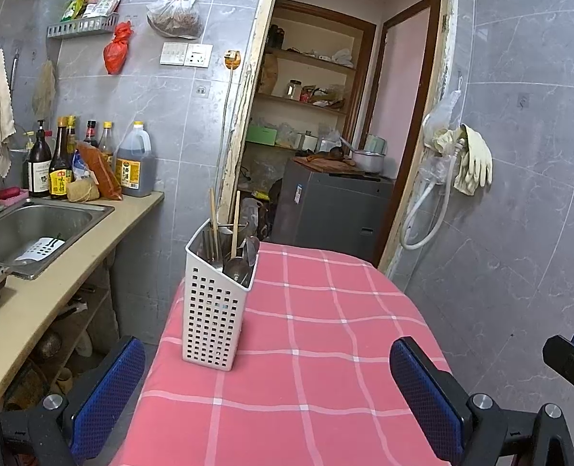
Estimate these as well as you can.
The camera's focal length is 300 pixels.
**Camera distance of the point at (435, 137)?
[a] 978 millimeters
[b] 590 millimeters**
[a] 978 millimeters

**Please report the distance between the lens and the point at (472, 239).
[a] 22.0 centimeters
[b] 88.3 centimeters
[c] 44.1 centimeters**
[b] 88.3 centimeters

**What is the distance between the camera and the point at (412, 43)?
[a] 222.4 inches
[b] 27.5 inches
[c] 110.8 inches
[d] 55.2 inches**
[d] 55.2 inches

